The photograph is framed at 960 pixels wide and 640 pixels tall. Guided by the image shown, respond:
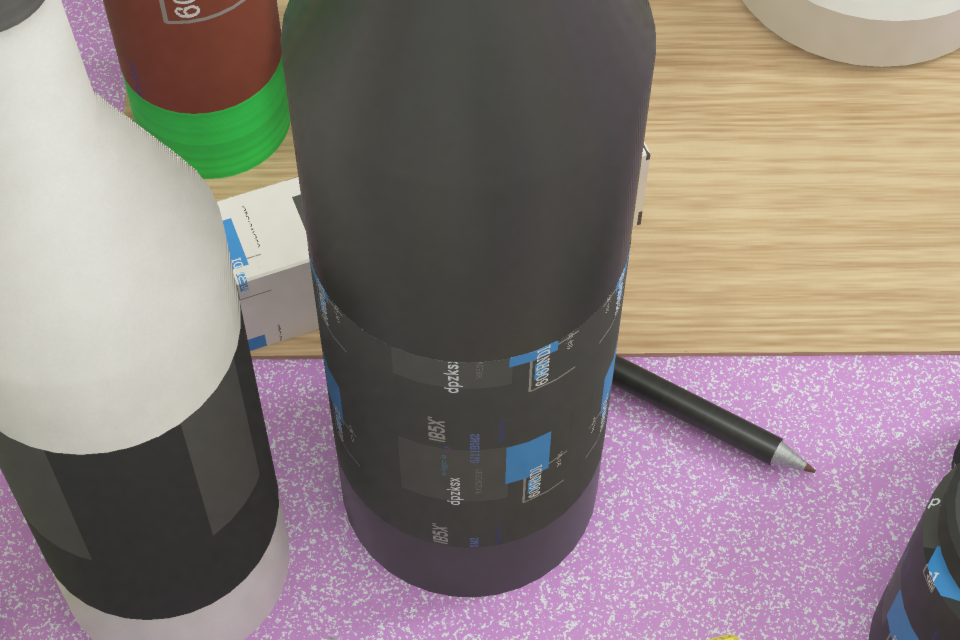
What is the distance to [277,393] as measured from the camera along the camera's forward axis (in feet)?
2.093

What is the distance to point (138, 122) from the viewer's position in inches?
26.59

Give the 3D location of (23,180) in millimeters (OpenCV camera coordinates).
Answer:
(-100, -30, 394)

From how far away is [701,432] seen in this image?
0.630 m

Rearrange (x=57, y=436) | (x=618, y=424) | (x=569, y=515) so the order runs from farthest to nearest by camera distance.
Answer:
(x=618, y=424)
(x=569, y=515)
(x=57, y=436)

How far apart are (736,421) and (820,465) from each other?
34mm

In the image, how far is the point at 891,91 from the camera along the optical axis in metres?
0.707

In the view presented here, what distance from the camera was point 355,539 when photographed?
1.997ft

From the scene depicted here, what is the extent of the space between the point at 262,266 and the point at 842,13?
246 millimetres

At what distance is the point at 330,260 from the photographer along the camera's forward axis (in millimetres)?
457

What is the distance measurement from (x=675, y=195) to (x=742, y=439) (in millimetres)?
110

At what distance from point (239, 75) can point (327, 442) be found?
0.439 feet

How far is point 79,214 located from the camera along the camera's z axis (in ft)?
1.322

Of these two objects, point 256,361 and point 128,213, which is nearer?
point 128,213

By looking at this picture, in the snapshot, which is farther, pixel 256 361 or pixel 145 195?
pixel 256 361

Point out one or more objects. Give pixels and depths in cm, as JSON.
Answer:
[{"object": "pen", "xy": [705, 416], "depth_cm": 62.0}]

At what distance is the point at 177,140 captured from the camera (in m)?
0.665

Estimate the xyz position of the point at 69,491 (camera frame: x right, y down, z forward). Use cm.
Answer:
(-10.8, 4.5, 47.6)
